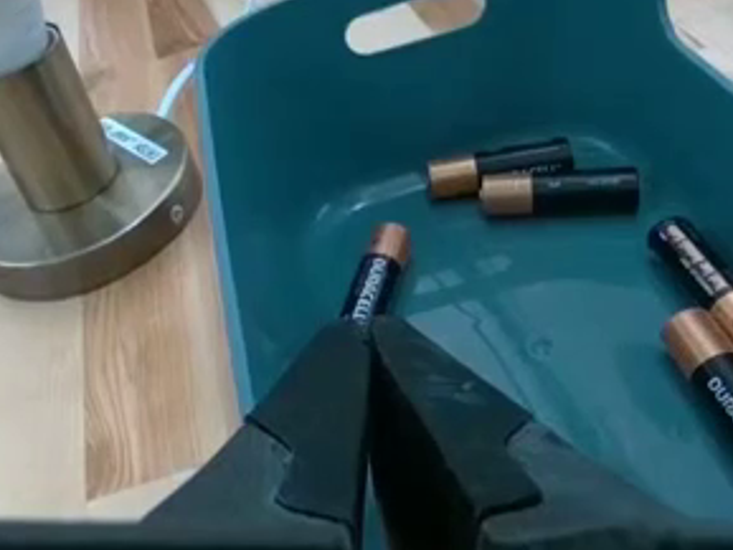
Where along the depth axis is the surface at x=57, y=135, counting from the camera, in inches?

11.4 in

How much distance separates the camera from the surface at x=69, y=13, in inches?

19.4 in

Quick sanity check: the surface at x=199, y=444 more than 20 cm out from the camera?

yes

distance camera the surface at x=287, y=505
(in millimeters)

61 mm

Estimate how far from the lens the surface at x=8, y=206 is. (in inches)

12.4 in

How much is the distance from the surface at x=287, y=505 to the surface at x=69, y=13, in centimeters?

50.3 cm

